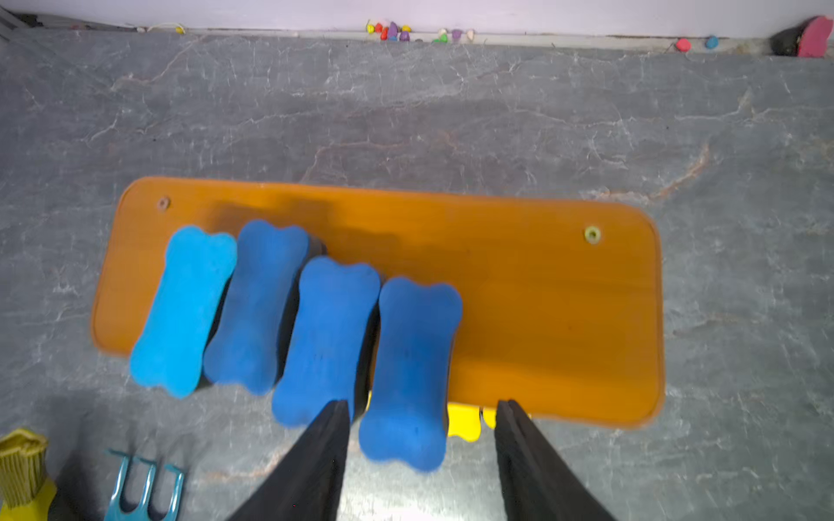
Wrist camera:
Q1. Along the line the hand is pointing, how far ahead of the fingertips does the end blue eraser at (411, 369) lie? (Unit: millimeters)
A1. 26

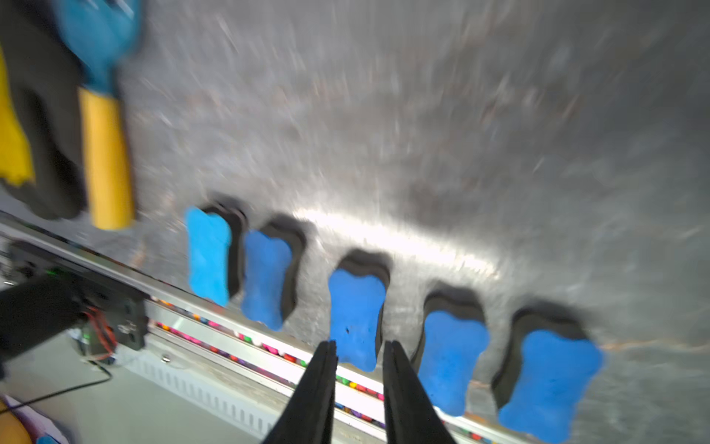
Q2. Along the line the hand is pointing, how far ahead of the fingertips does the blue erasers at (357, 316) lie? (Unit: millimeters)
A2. 56

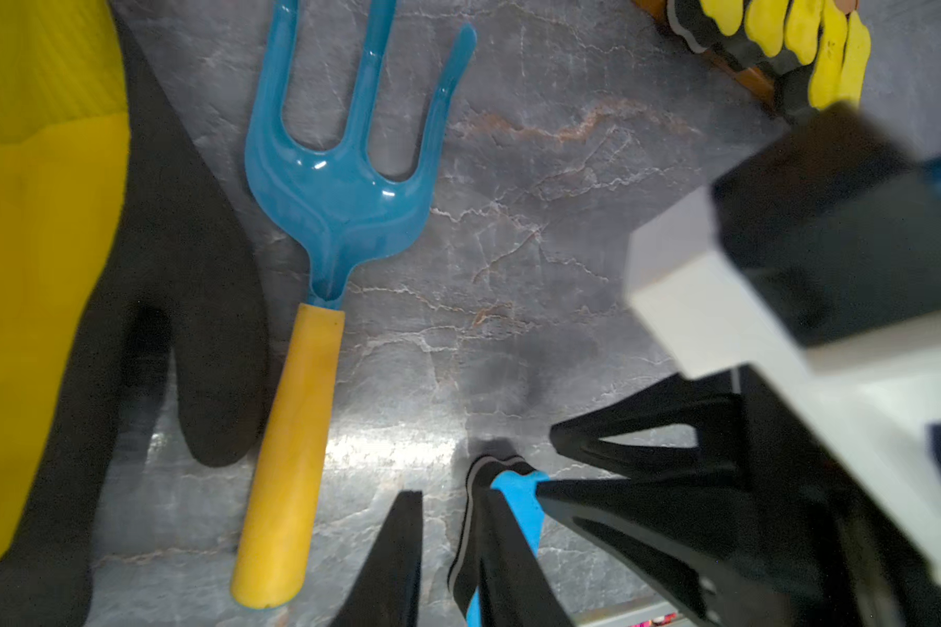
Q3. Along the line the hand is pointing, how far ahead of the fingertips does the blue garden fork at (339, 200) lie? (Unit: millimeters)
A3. 75

